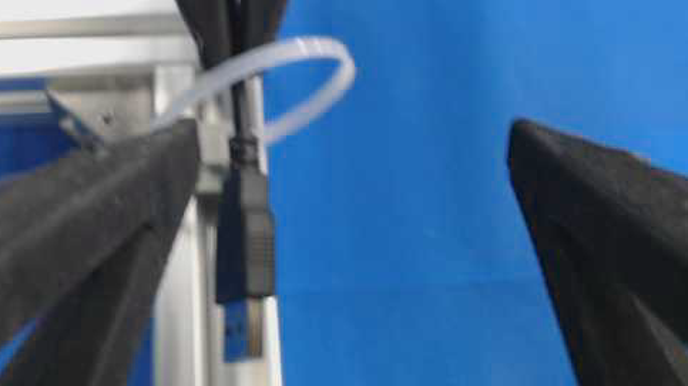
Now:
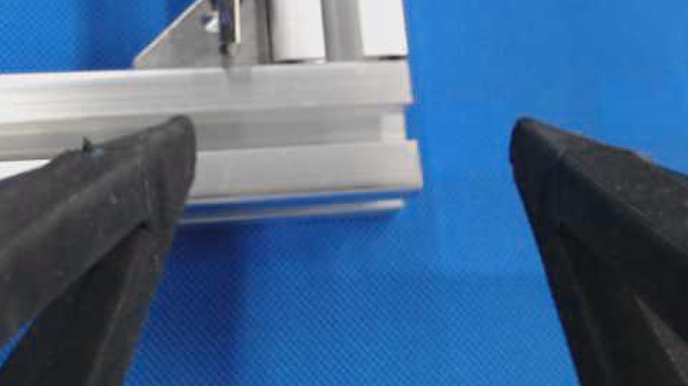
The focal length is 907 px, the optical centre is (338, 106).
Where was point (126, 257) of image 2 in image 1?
on the gripper
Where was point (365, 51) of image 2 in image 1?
out of view
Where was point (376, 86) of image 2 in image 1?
out of view
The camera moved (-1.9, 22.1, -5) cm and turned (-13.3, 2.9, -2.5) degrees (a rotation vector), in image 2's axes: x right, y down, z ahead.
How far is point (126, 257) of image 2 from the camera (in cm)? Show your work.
In image 1: it moves with the camera, so can't triangulate
Depth ≈ 13.0 cm
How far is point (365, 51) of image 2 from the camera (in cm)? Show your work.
In image 1: out of view, so can't triangulate
Depth ≈ 17.7 cm
